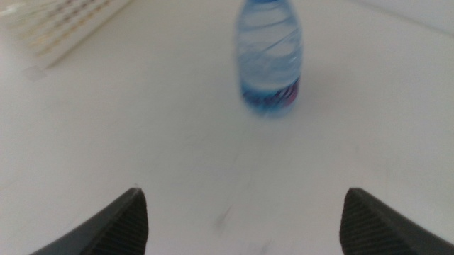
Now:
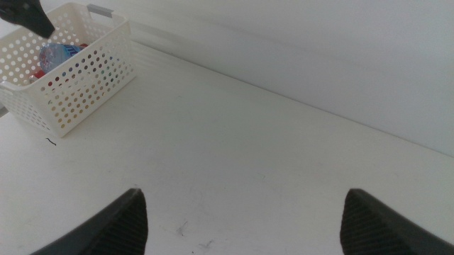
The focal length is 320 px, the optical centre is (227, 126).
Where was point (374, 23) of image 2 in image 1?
out of view
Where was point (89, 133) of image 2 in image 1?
[86, 61]
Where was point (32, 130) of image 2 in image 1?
[13, 56]
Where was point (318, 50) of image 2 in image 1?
out of view
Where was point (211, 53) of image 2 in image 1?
out of view
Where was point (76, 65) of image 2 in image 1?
out of view
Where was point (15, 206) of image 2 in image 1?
out of view
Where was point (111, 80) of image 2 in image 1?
out of view
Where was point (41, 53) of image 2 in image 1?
out of view
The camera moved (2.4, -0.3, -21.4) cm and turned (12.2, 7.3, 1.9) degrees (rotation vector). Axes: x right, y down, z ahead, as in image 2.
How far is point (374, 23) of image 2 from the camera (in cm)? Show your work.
Match in image 1: out of view, so can't triangulate
Depth by eye ≈ 51.4 cm
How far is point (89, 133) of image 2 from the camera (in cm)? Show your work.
Match in image 1: (86, 61)
Lens distortion: small
Without the rotation = (86, 61) rotated by (-12.2, -7.3, -1.9) degrees = (36, 134)
Shift in x = 36 - 89 = -53 px
Pixels from centre = 36 - 227 = -191 px
Depth = (focal length · move right - pixels from centre · move ahead) / shift = (320 · 2.4 - (-191) · (-21.4)) / (-53) = (768 - 4087.4) / (-53) = -3319.4 / (-53) = 62.6 cm
